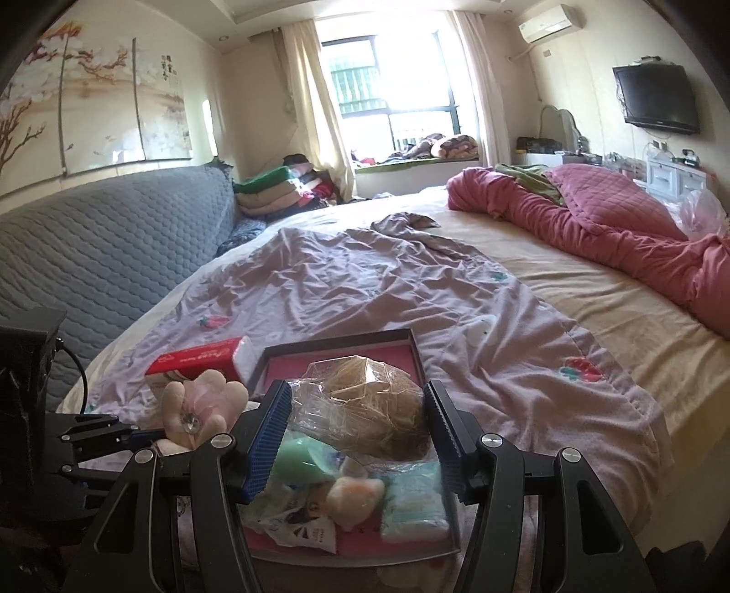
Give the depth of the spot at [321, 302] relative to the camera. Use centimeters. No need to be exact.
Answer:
Roughly 61 centimeters from the viewpoint.
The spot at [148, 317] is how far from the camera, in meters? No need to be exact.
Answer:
Somewhere near 0.75 meters.
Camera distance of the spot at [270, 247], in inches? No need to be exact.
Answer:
33 inches, roughly.
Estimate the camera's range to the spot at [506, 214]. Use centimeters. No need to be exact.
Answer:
It's 89 centimeters away.
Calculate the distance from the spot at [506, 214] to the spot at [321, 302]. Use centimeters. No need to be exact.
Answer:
Straight line: 75 centimeters.
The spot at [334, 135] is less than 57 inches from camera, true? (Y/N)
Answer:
N
